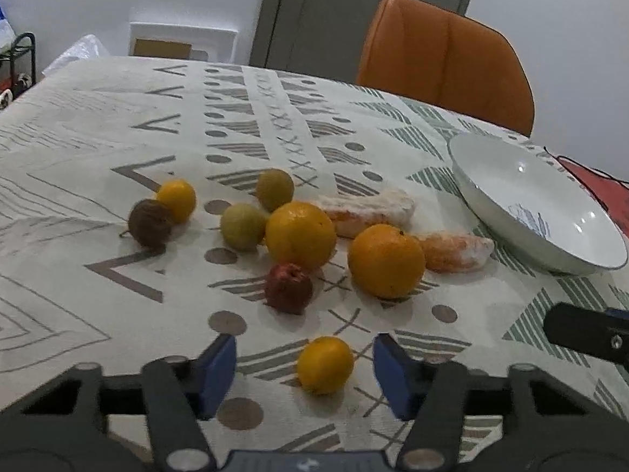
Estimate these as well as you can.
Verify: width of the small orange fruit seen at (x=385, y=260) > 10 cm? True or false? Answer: false
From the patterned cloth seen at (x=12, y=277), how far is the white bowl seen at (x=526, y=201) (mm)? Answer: 444 mm
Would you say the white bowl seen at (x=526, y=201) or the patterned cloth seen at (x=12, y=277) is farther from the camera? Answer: the white bowl
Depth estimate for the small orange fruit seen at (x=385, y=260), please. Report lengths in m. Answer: 0.212 m
